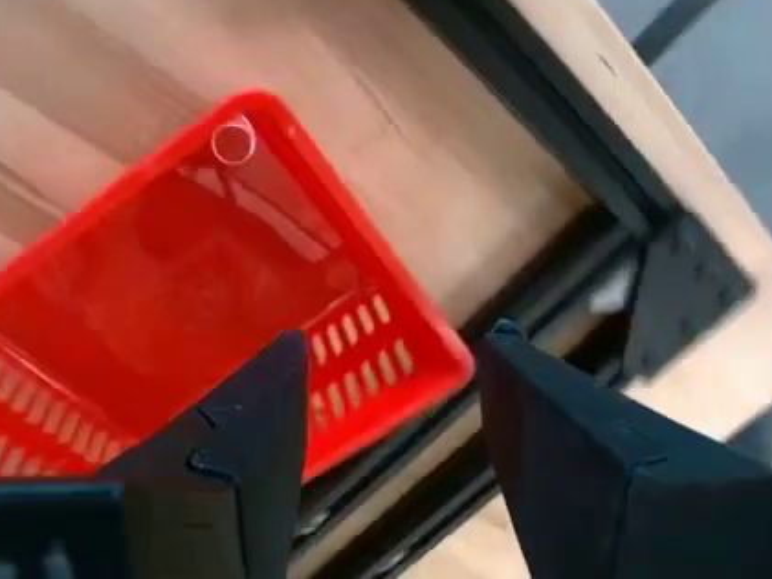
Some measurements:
How far ahead along the tool axis is the red basket at (226, 250) from the TCP? Roughly is fine. Tell me briefly. Looks like 0.10 m.
In the photo, does the red basket at (226, 250) appear to the left of the hand? Reply YES or NO. YES
